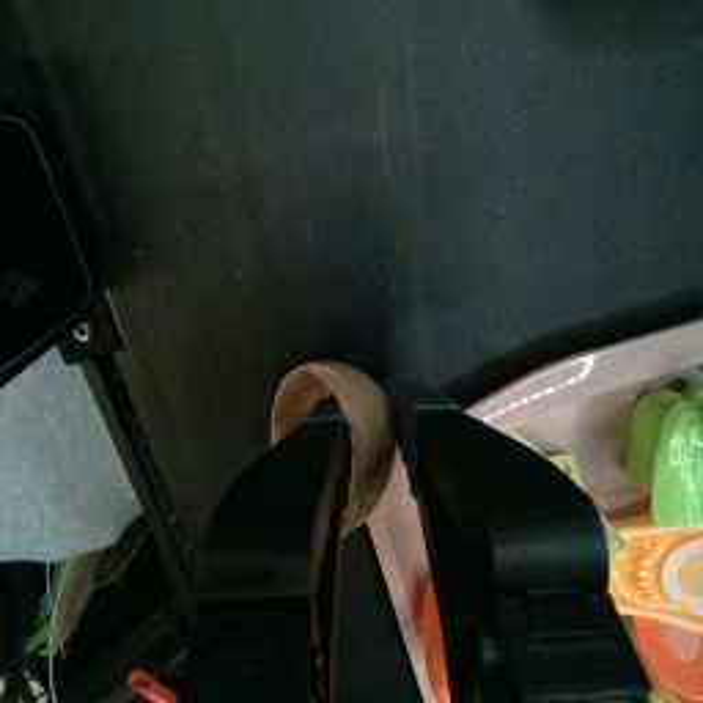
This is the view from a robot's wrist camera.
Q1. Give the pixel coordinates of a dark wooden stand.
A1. no dark wooden stand in this image

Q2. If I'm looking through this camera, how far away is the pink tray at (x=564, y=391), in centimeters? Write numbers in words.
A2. sixteen centimetres

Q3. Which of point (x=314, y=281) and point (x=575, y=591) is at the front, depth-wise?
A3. point (x=575, y=591)

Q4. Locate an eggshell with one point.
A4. (x=369, y=427)

